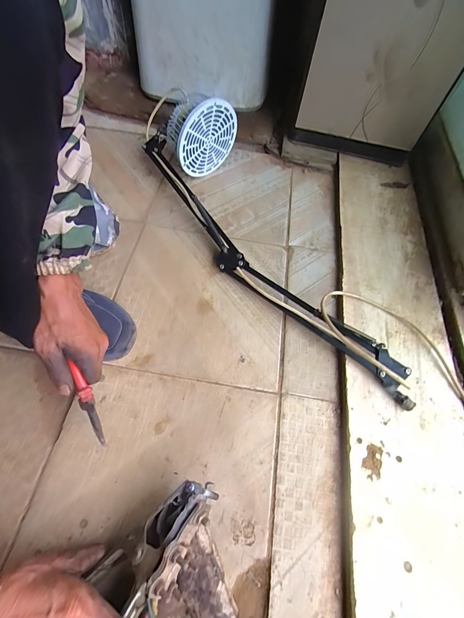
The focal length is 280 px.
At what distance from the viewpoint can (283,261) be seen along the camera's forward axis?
1.769 ft

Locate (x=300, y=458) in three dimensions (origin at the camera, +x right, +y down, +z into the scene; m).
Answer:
(0.096, 0.208, 0.390)

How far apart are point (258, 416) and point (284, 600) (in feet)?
0.654

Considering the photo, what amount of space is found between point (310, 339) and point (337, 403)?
0.353 feet

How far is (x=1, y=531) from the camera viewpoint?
0.336 meters

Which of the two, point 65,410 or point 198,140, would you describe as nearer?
point 65,410

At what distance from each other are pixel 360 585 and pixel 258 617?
0.122m

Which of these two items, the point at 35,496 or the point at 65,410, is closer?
the point at 35,496

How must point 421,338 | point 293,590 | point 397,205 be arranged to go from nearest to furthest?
point 293,590 → point 421,338 → point 397,205

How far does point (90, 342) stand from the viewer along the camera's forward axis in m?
0.350

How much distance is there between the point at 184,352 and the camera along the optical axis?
17.68 inches

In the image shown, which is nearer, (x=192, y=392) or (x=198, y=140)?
(x=192, y=392)

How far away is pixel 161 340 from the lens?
1.505 feet

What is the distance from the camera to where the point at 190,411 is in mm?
410

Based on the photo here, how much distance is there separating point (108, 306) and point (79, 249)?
0.124 meters

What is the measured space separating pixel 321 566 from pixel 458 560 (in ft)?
0.548

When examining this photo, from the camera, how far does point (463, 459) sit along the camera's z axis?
1.287 feet

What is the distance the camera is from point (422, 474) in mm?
379

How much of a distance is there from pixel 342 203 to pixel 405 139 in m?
0.302

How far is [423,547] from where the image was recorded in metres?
0.344

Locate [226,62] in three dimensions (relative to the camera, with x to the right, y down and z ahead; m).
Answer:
(-0.012, -0.561, 0.635)

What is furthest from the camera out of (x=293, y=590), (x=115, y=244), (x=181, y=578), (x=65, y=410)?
(x=115, y=244)

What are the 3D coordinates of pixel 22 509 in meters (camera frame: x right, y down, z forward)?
(-0.256, 0.245, 0.341)
